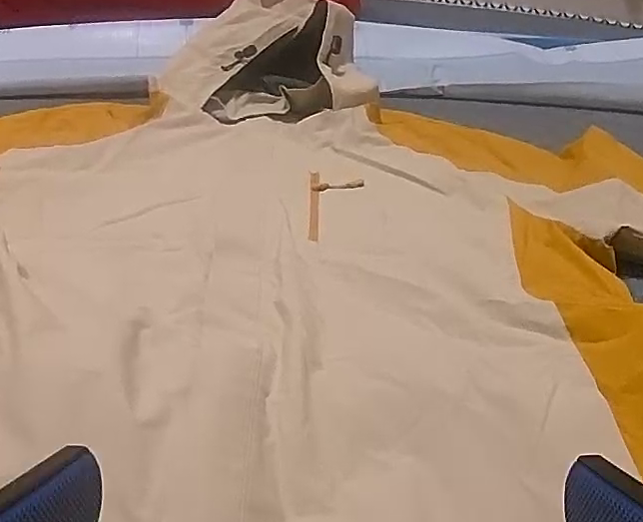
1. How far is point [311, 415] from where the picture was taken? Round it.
I'd estimate 40 centimetres.
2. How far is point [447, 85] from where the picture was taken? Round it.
I'd estimate 95 centimetres.
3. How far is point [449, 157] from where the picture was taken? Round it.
I'd estimate 74 centimetres.
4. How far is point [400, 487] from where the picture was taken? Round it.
I'd estimate 35 centimetres.
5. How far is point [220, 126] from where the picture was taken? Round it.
I'd estimate 76 centimetres.
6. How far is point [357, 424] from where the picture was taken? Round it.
I'd estimate 39 centimetres.
